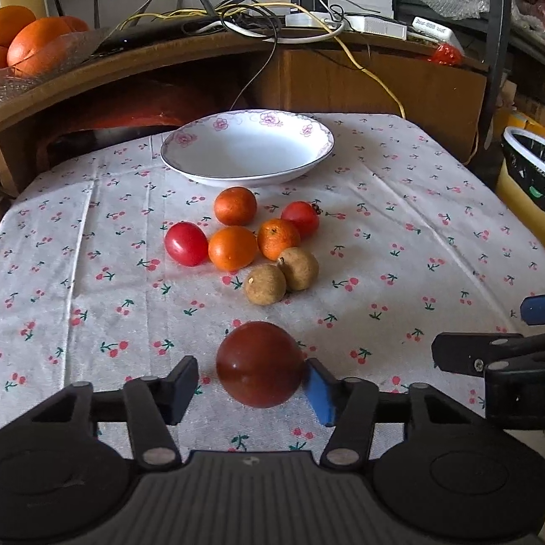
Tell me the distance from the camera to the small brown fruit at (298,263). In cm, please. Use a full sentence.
The camera is separated from the small brown fruit at (298,263) by 18.9 cm.

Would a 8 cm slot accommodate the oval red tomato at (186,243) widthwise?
yep

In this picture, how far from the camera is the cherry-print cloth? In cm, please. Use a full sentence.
The z-distance from the camera to the cherry-print cloth is 20.9 cm.

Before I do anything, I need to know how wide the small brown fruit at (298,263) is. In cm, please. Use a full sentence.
The true width of the small brown fruit at (298,263) is 2.2 cm.

